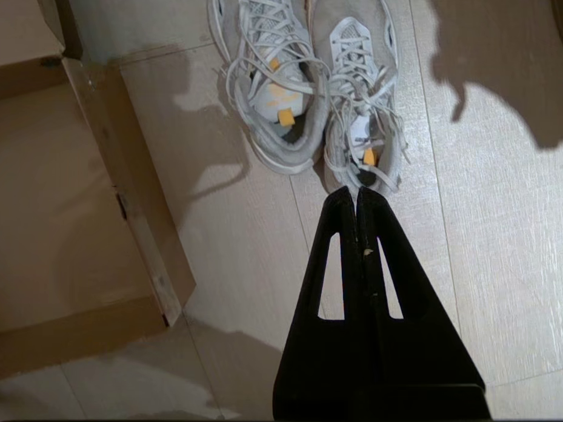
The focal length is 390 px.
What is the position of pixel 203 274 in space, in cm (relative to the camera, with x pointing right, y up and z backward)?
(-11.4, -9.5, -60.1)

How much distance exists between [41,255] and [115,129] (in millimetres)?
238

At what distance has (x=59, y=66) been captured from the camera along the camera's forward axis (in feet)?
1.50

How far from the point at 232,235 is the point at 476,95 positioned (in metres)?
0.41

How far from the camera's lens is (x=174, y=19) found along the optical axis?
51.3cm

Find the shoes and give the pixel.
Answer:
(308,84)

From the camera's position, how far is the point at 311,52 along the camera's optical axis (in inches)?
19.49

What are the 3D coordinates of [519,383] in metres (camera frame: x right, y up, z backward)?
(0.433, -0.315, -0.662)

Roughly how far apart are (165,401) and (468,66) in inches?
27.49

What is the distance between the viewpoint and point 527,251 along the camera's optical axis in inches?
23.84

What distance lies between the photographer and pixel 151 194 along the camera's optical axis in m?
0.53

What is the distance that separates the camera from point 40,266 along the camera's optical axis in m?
0.59

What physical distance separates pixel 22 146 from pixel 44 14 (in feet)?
0.64

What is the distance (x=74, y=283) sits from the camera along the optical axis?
593 millimetres

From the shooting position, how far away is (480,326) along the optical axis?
63.3cm
